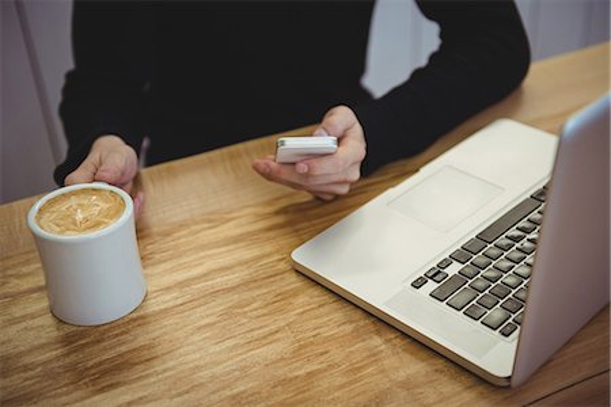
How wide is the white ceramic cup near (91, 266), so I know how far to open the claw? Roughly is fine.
77 millimetres, roughly.

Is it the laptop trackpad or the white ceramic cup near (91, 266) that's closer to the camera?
The closer one is the white ceramic cup.

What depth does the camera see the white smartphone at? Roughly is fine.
I'd estimate 988 millimetres.

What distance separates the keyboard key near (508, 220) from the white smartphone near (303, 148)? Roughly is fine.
~191 millimetres

